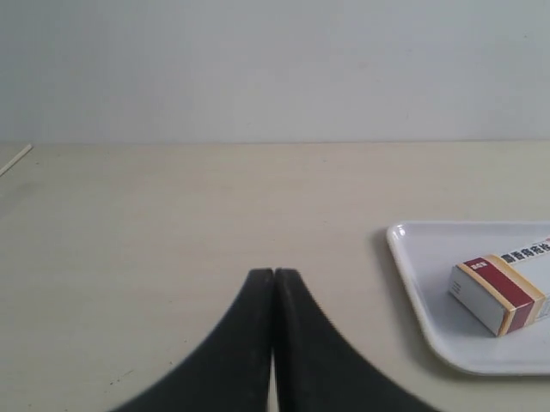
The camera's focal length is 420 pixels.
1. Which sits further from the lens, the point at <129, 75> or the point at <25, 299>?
The point at <129, 75>.
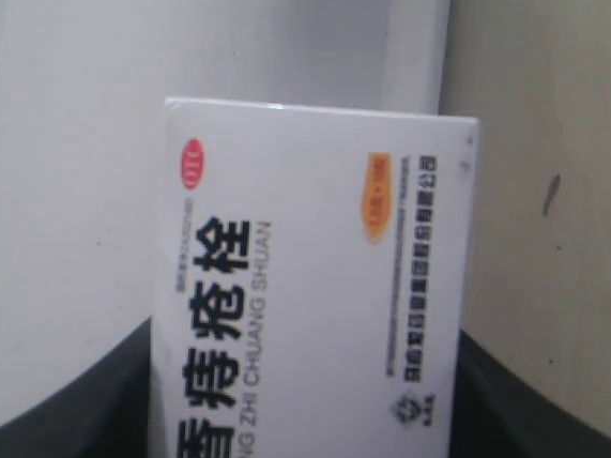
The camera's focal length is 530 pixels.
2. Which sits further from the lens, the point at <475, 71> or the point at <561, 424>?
The point at <475, 71>.
